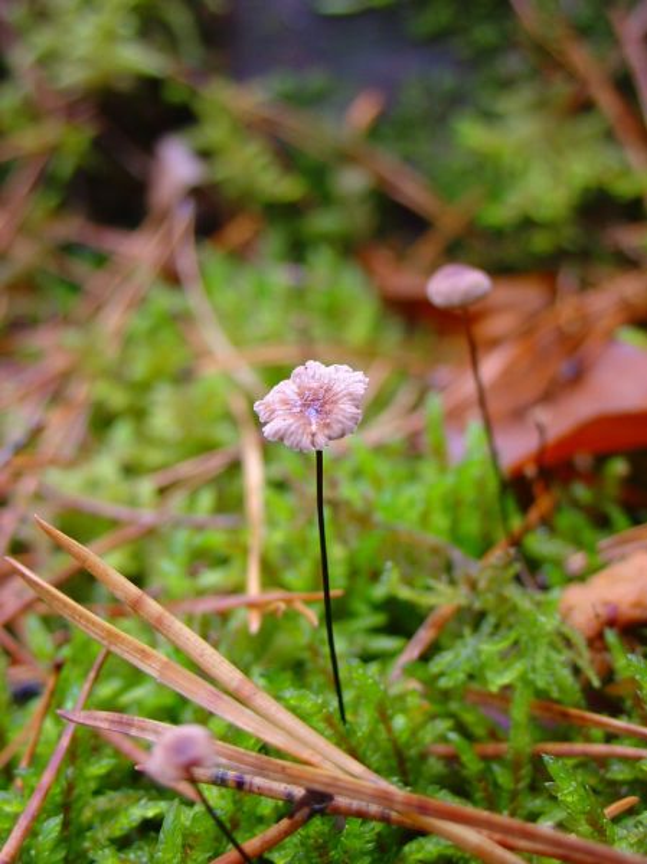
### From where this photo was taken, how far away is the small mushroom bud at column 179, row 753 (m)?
About 0.084 m

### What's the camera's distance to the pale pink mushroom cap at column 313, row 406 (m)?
About 0.096 m

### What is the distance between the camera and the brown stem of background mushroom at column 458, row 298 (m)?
About 0.121 m

